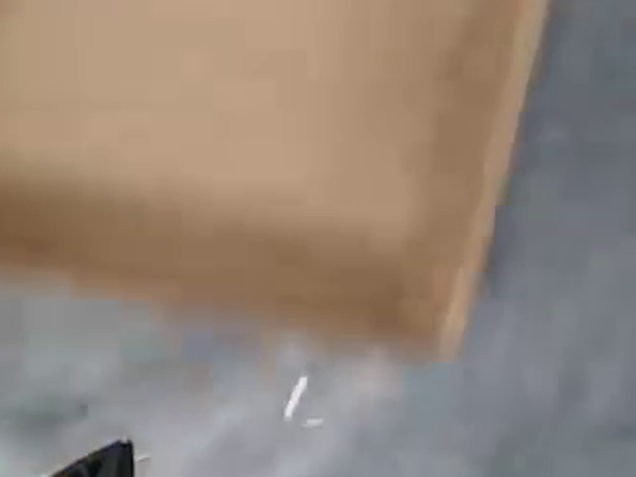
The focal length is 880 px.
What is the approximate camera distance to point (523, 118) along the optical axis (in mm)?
262

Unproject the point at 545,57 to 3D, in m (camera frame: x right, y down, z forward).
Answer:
(0.063, -0.050, 0.263)

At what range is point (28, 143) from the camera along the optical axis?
0.259 m

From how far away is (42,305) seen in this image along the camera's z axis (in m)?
0.251

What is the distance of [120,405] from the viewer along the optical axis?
0.251 m

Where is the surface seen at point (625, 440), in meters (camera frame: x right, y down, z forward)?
(0.089, 0.059, 0.262)

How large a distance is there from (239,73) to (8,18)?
7.0 centimetres

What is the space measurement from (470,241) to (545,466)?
0.076m

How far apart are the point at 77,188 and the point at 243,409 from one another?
0.271ft

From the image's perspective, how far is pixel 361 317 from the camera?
26.8 cm

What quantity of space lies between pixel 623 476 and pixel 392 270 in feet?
0.294

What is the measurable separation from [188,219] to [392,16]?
0.084m

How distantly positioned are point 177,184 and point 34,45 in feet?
0.193

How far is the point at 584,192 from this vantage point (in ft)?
0.859

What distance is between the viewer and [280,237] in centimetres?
26.9

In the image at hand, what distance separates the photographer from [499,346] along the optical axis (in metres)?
0.259

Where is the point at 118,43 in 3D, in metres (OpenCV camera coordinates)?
(-0.060, -0.058, 0.267)

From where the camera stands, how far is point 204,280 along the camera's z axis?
0.266 m
